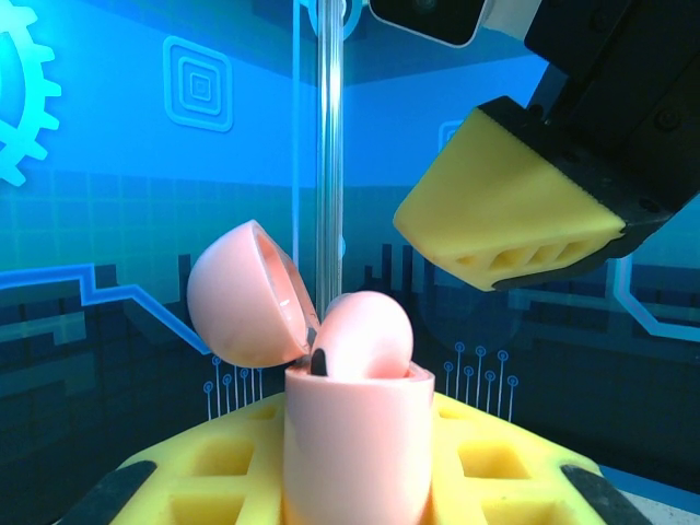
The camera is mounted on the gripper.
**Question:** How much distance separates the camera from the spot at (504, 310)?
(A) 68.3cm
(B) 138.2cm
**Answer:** (A)

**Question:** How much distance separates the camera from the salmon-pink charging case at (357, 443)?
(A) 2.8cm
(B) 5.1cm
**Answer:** (B)

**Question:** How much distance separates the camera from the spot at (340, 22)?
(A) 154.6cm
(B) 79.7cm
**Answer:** (B)

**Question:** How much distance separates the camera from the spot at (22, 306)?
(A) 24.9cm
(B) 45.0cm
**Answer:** (B)

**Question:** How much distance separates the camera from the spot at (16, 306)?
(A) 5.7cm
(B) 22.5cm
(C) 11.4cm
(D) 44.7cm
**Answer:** (D)

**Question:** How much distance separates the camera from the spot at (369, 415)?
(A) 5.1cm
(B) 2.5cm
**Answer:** (A)

